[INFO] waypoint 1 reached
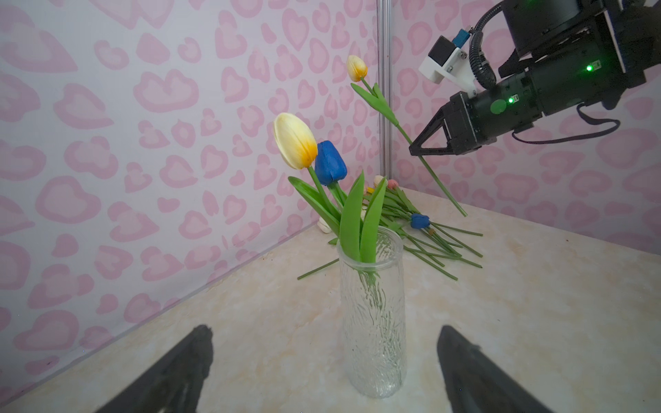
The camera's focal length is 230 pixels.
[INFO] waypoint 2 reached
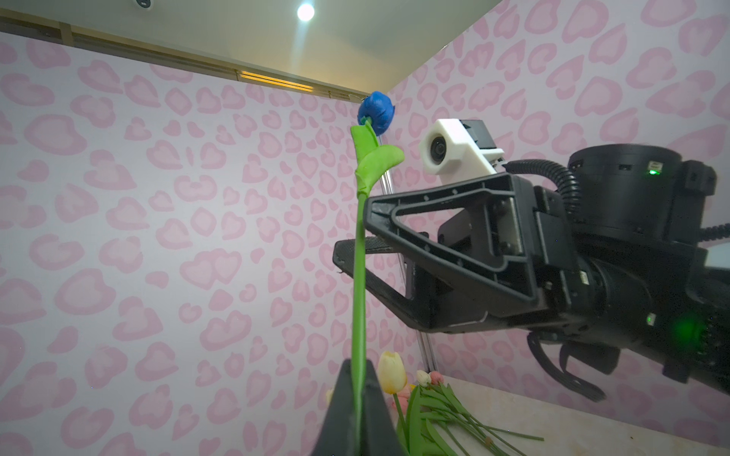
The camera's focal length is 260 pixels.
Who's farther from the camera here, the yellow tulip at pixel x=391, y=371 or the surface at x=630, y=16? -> The farther one is the surface at x=630, y=16.
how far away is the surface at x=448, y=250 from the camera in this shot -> The surface at x=448, y=250 sits about 4.6 in away.
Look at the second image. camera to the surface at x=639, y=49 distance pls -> Close to 19.4 in.
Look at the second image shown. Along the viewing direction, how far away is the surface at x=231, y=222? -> Approximately 23.7 in.
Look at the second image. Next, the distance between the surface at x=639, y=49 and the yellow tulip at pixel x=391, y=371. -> Around 28.6 in.
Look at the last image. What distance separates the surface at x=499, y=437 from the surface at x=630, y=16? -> Roughly 33.5 in in a straight line.
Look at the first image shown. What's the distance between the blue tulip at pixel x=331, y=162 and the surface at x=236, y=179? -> About 14.6 in apart.
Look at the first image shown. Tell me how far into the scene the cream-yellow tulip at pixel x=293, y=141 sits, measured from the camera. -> Roughly 7.3 in from the viewpoint.
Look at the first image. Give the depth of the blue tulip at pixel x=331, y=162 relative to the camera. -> Its depth is about 8.9 in.
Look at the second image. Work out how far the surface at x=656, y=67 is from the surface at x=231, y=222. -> About 35.8 in.
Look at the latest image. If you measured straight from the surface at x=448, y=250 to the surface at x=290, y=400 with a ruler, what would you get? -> Looks like 25.2 in.
